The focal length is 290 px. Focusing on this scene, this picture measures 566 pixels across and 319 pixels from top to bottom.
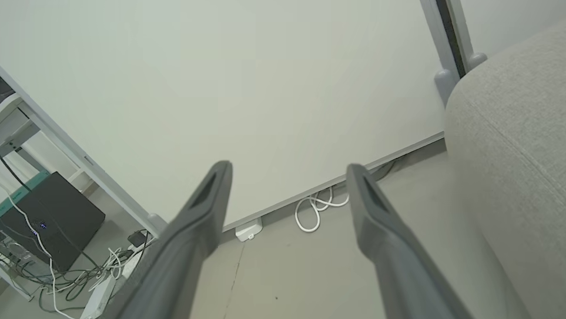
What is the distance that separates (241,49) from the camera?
676 mm

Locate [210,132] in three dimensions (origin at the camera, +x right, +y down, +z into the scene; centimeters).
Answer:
(-20.1, -7.5, 80.0)

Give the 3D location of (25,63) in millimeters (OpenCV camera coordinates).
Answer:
(-661, -245, 725)

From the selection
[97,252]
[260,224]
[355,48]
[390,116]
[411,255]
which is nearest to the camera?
[411,255]

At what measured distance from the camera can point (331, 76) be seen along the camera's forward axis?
69.7 cm

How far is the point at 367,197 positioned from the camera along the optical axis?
8.8 cm

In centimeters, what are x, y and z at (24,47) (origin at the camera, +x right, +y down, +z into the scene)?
(-64.6, -28.0, 70.3)

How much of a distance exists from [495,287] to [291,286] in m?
0.45

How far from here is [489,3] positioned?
1.936ft

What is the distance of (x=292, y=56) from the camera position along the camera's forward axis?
2.223 ft

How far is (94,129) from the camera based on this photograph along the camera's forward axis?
2.681 feet

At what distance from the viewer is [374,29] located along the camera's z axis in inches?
25.03

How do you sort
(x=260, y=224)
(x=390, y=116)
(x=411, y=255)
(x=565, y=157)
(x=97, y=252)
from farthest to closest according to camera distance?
(x=97, y=252)
(x=260, y=224)
(x=390, y=116)
(x=565, y=157)
(x=411, y=255)

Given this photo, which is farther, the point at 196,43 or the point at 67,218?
the point at 67,218

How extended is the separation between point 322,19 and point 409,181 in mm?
491

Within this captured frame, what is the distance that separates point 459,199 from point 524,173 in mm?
456

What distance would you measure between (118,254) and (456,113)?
1.54m

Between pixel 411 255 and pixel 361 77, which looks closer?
pixel 411 255

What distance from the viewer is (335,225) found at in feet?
2.72

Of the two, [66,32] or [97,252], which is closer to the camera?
[66,32]

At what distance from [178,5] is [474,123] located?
624mm

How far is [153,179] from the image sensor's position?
90.4 cm

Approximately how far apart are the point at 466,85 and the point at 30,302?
90.23 inches
